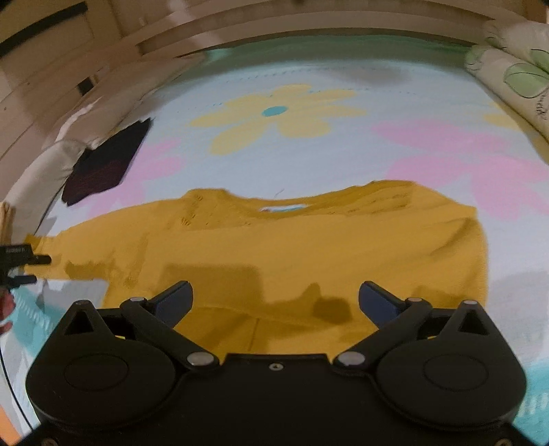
Report the depth value at pixel (x=172, y=65).
=> 796 millimeters, roughly.
Could you work out the distance between pixel (x=306, y=242) and pixel (x=265, y=281)?
=> Around 54 millimeters, point to point.
Depth to pixel (x=334, y=178), please.
=> 312 millimeters.
What's the camera depth reading for pixel (x=374, y=25)?
=> Approximately 657 millimeters.
Distance between pixel (x=98, y=250) and pixel (x=374, y=25) please
=> Close to 1035 millimeters.
